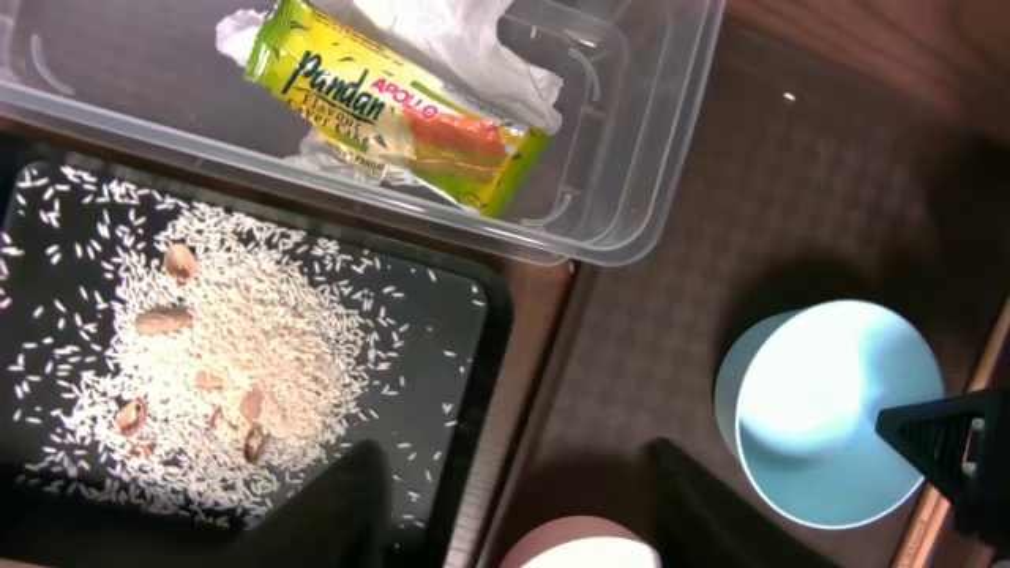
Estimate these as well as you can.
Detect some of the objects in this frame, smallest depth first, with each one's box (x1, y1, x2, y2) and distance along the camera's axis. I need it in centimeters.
1. yellow snack wrapper: [245, 0, 549, 216], 24.4 cm
2. white crumpled tissue: [216, 0, 563, 134], 25.1 cm
3. clear plastic container: [0, 0, 724, 265], 26.3 cm
4. brown nut shell: [164, 243, 197, 282], 26.9 cm
5. brown nut shell: [117, 399, 147, 437], 26.9 cm
6. white rice pile: [65, 204, 374, 514], 27.2 cm
7. brown nut shell: [243, 426, 267, 464], 27.7 cm
8. black tray: [0, 137, 511, 566], 28.9 cm

